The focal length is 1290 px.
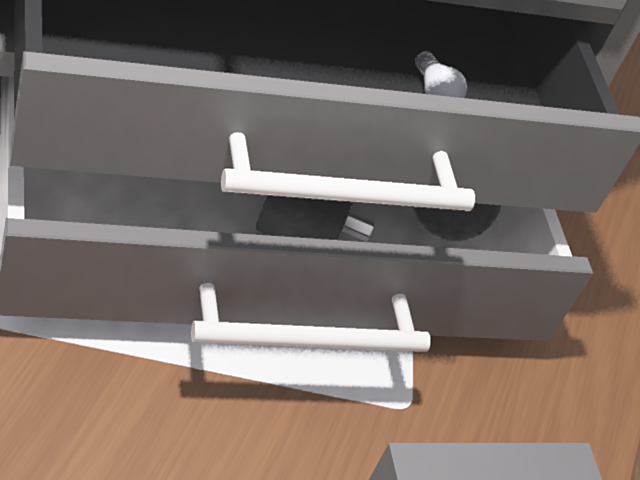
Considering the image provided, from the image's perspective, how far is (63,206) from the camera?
29.23 inches

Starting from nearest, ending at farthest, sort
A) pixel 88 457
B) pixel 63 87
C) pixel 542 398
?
pixel 63 87 < pixel 88 457 < pixel 542 398

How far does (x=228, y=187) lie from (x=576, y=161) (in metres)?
0.20

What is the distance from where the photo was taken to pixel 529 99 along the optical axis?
0.79 meters

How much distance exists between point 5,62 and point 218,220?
155 mm

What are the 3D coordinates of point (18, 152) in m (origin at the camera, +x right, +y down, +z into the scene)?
(-0.147, -0.043, 0.630)

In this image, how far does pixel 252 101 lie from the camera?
2.060ft

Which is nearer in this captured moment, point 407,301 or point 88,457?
point 88,457

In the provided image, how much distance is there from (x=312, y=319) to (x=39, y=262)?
0.521ft

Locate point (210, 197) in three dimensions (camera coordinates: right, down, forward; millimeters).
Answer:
(-66, -26, 779)

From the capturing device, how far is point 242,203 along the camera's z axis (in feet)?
2.57

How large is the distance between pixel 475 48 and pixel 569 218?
0.15 m

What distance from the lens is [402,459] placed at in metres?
0.64

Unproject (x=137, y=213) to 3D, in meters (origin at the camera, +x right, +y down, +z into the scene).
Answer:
(-0.107, -0.016, 0.754)

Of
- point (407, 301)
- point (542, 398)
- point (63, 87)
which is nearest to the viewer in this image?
point (63, 87)

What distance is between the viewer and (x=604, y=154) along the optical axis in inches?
27.41

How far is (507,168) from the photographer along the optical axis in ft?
2.27

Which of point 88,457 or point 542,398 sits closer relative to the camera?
point 88,457

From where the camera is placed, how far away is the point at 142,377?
27.70 inches

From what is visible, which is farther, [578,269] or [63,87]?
[578,269]

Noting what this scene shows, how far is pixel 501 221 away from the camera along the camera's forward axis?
0.83 metres

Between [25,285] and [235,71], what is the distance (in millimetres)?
170

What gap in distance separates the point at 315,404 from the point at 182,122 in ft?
0.61
